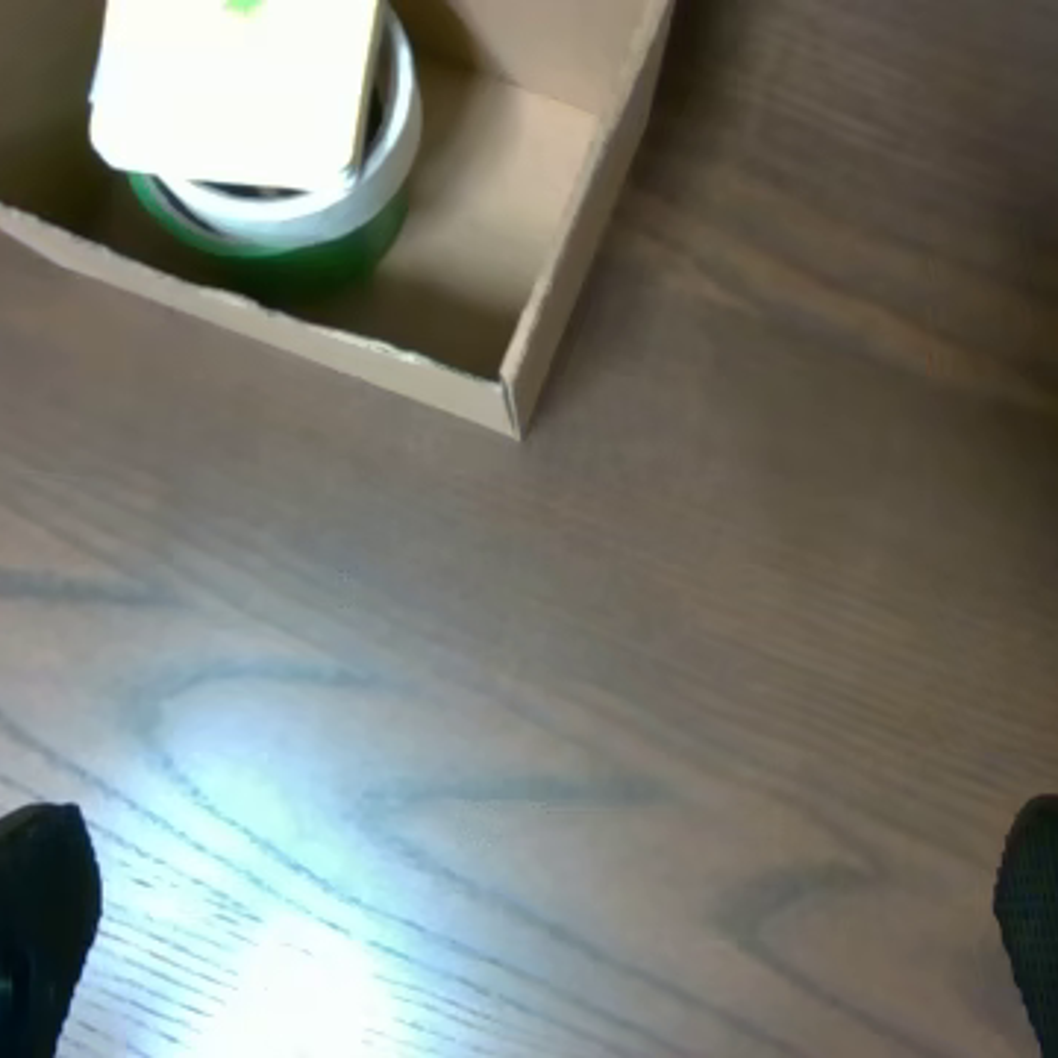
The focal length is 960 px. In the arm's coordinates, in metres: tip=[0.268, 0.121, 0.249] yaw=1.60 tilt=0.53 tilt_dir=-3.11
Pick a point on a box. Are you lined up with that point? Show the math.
Box: pixel (539, 69)
Spot straight below the gripper: (544, 693)
Offset right in the image ≈ -0.002 m
Offset up in the image ≈ 0.228 m
Image right, in the arm's axes = (cos(yaw), sin(yaw)) = (cos(1.60), sin(1.60)) = (-0.029, 1.000)
Image up, in the arm's axes = (-sin(yaw), cos(yaw)) = (-1.000, -0.029)
Move = offset right × image right + offset up × image up = -0.002 × (-0.029, 1.000) + 0.228 × (-1.000, -0.029) = (-0.228, -0.009) m
Target = tip + move = (0.268, 0.121) + (-0.228, -0.009) = (0.040, 0.112) m
Distance to move = √((-0.228)² + (-0.009)²) = 0.228 m
Lined up (within 0.02 m)? 0.228 ≥ 0.02, so no
